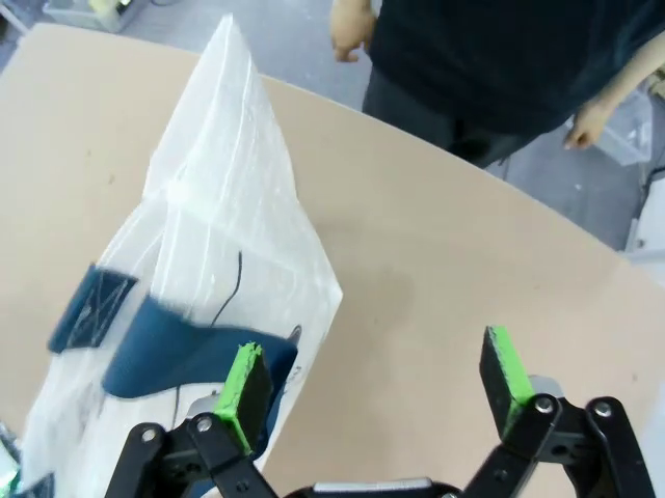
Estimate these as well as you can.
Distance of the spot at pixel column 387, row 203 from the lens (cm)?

Maybe 41.3 centimeters.

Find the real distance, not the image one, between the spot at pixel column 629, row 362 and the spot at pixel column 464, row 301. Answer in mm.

It's about 312 millimeters.

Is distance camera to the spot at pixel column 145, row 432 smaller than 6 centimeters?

No.

